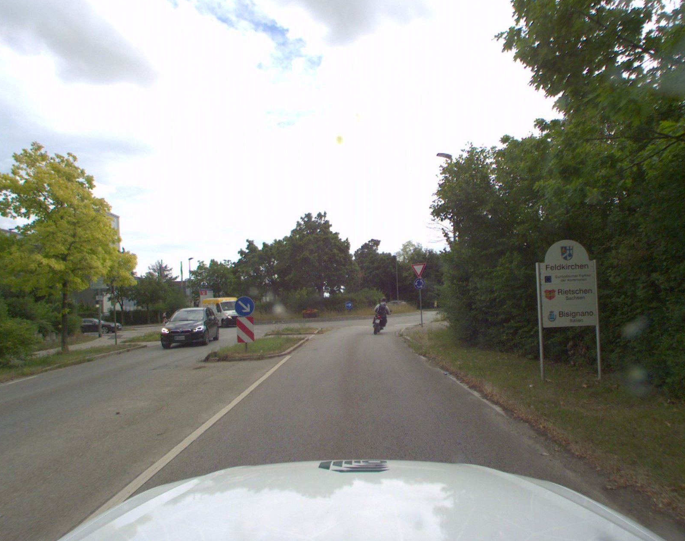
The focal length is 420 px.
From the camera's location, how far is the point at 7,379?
10.2m

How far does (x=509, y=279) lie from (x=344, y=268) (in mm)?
27179

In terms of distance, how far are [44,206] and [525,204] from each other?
15.4 meters

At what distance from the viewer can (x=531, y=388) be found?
676 cm

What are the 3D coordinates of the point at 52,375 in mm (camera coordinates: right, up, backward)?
(-7673, -2764, -10955)

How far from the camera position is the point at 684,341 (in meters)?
5.53

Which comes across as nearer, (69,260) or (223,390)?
(223,390)

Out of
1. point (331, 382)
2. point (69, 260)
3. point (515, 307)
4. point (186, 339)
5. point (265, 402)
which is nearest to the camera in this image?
point (265, 402)

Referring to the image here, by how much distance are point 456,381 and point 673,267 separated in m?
3.93

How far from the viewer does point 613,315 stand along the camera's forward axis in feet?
26.1

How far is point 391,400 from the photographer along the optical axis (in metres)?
6.45

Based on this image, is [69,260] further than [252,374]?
Yes

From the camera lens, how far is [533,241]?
1144 cm

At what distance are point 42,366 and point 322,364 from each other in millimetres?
8458

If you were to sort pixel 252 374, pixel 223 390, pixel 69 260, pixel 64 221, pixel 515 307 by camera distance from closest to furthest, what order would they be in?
pixel 223 390 → pixel 252 374 → pixel 515 307 → pixel 69 260 → pixel 64 221

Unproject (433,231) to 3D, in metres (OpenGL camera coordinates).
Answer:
(3.54, 1.47, -16.24)

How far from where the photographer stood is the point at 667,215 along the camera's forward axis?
18.8 ft

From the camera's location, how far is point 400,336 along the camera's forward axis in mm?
17982

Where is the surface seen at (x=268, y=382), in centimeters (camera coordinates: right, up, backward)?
(-145, -217, -803)

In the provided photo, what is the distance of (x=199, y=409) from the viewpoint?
6018 millimetres

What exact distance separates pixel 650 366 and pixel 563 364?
282 cm

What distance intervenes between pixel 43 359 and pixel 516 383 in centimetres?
1313

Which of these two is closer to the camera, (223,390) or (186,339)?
(223,390)
